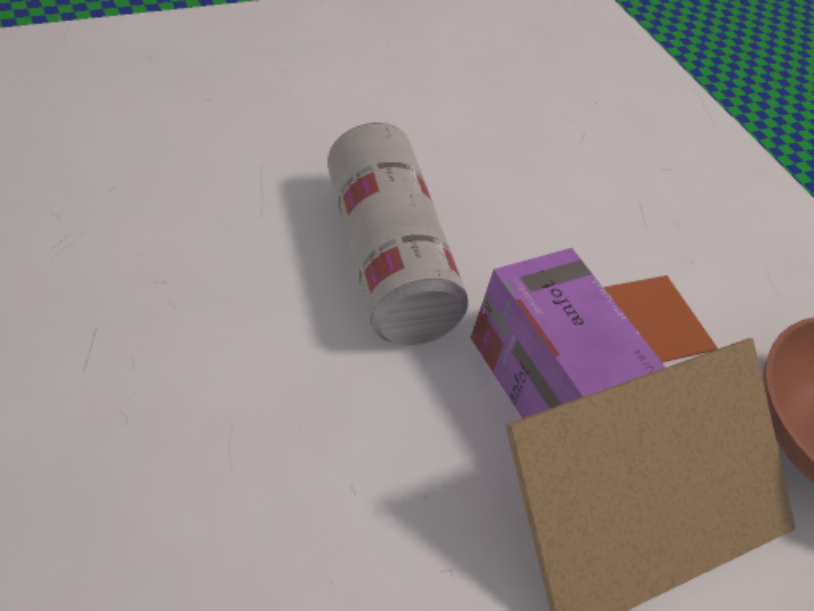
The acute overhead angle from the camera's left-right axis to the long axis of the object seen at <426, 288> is 76°.
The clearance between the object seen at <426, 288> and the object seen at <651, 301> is 9.1 cm.
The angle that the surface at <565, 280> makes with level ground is 0°.
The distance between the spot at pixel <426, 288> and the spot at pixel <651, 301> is 16.3 cm.
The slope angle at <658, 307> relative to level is 0°.
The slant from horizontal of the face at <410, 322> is 90°.
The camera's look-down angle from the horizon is 48°.
